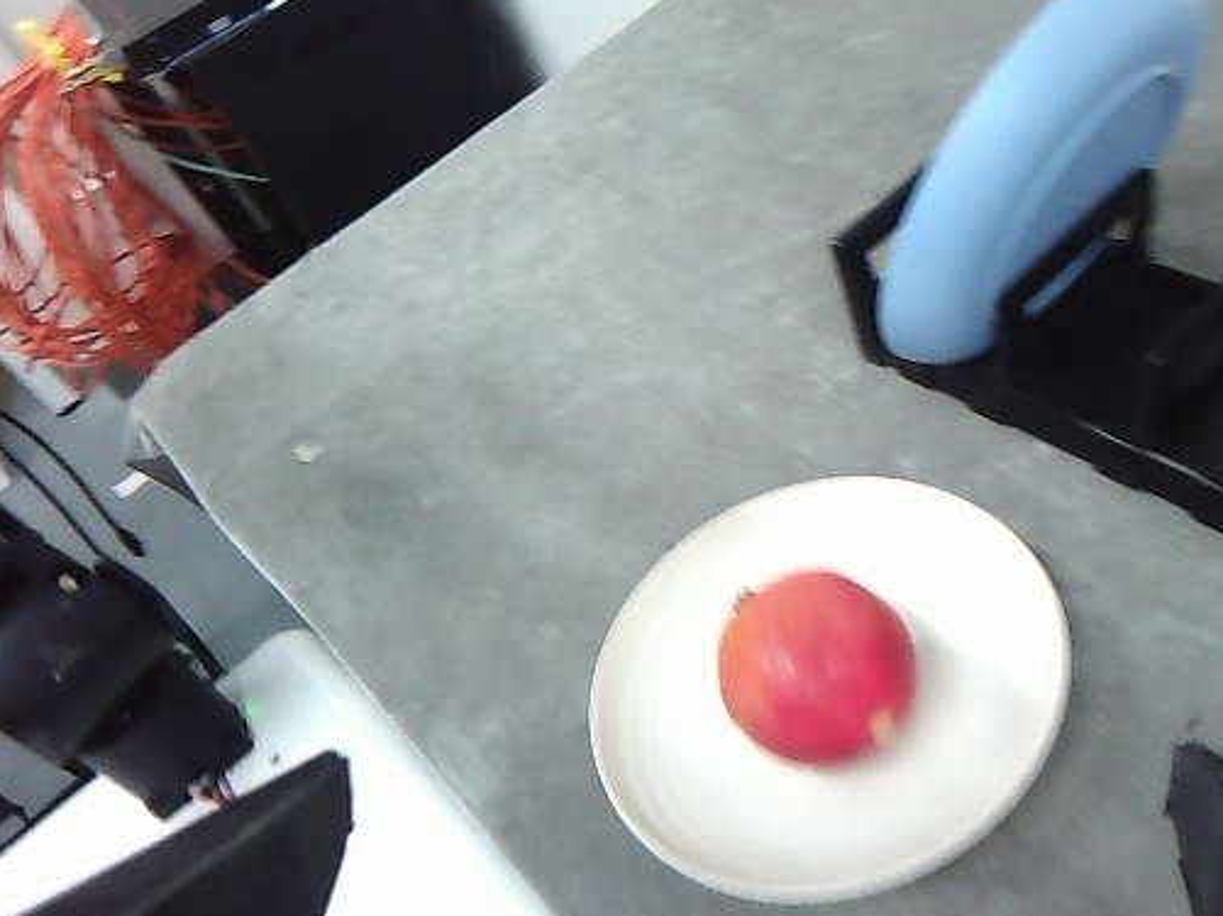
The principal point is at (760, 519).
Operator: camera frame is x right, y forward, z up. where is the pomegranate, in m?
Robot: (0.020, 0.410, -0.049)
